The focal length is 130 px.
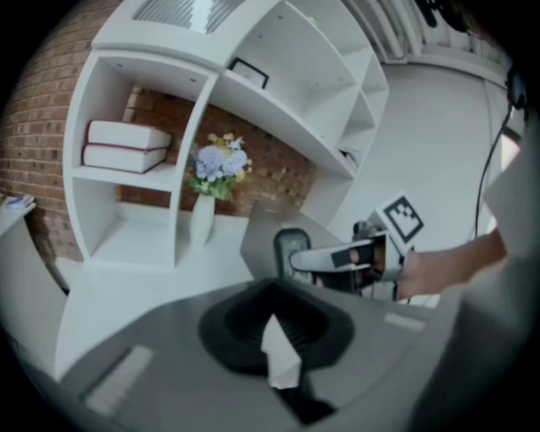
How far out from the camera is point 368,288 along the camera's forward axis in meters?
0.126

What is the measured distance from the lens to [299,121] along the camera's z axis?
0.944 ft

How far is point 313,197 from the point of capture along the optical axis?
786mm

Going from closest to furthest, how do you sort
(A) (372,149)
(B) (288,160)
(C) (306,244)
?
1. (C) (306,244)
2. (B) (288,160)
3. (A) (372,149)

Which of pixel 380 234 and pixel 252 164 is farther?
pixel 252 164

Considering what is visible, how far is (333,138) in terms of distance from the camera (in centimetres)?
39.2

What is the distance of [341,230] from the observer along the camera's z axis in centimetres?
92.7

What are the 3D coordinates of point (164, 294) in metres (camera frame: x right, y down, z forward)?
(-0.272, 0.199, 0.239)

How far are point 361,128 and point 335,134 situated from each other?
0.357 metres

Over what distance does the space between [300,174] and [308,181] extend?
0.103m

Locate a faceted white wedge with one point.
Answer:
(278, 343)

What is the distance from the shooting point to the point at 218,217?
56.5 cm

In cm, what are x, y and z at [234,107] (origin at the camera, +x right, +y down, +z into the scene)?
(-11.5, -35.4, 32.4)

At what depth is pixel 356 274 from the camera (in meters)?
0.162

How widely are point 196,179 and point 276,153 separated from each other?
45.3cm

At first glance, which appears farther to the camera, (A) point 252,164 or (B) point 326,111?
(A) point 252,164

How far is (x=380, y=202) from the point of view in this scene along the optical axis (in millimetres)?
720

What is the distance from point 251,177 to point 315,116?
41.9cm
